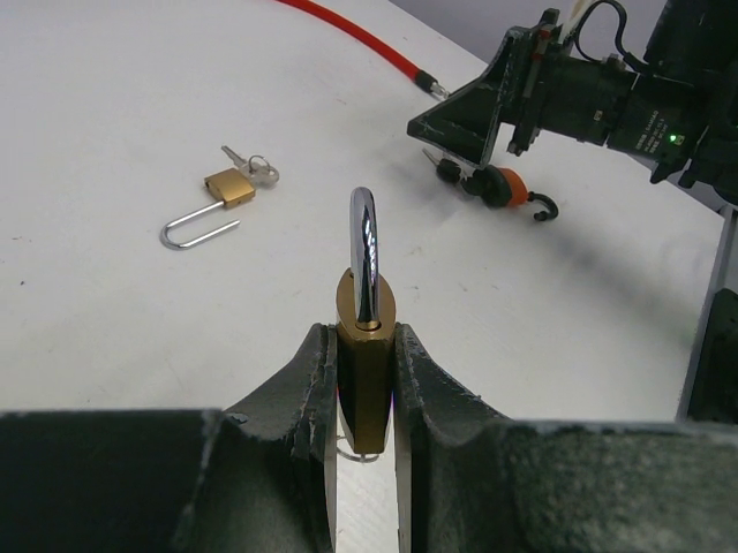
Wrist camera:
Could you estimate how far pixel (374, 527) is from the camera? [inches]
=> 9.3 in
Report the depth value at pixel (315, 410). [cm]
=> 8.0 cm
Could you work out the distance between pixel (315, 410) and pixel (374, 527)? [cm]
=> 19.0 cm
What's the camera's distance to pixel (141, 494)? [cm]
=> 3.1 cm
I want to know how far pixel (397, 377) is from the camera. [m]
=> 0.112 m
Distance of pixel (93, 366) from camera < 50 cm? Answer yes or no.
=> yes
